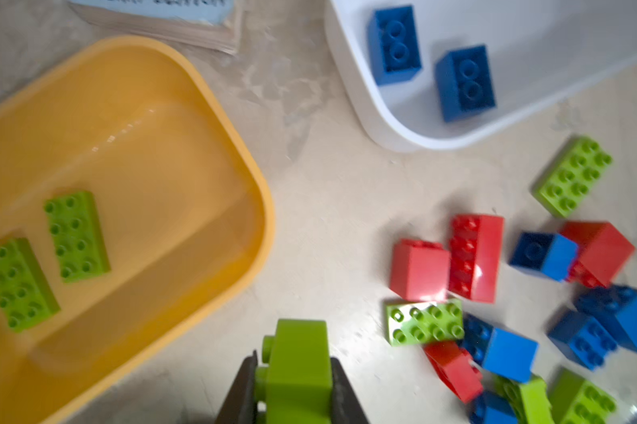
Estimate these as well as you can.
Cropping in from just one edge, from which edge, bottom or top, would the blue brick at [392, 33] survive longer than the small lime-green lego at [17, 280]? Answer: Bottom.
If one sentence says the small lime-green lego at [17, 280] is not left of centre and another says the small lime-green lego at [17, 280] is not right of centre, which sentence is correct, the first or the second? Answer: The second.
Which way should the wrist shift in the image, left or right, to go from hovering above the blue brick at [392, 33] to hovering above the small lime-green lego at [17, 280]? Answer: Left.
